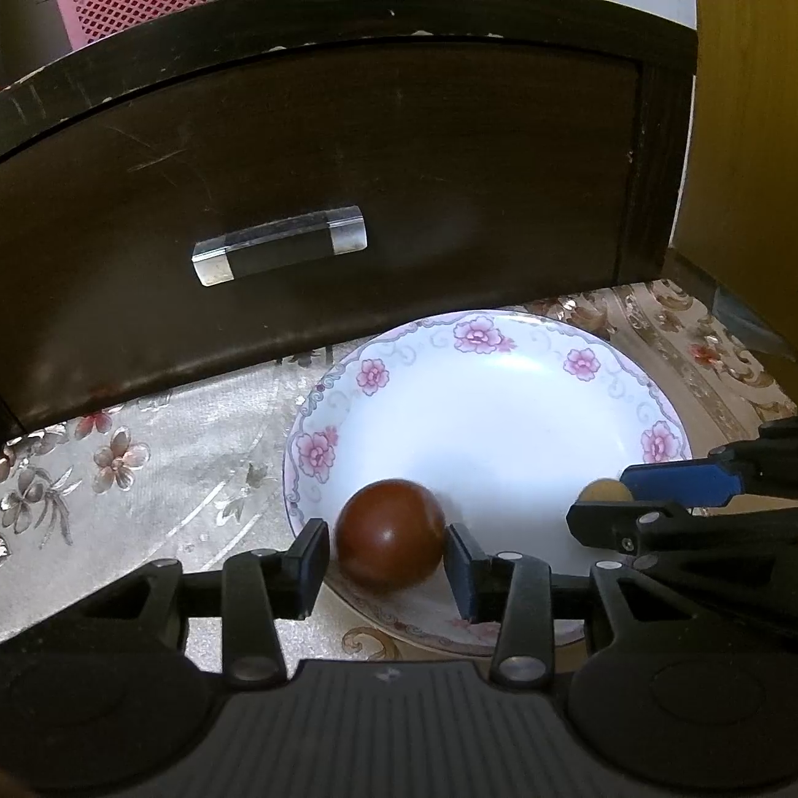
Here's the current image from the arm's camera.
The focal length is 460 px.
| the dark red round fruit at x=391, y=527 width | 34 millimetres |
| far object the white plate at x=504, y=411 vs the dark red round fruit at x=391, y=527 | the white plate |
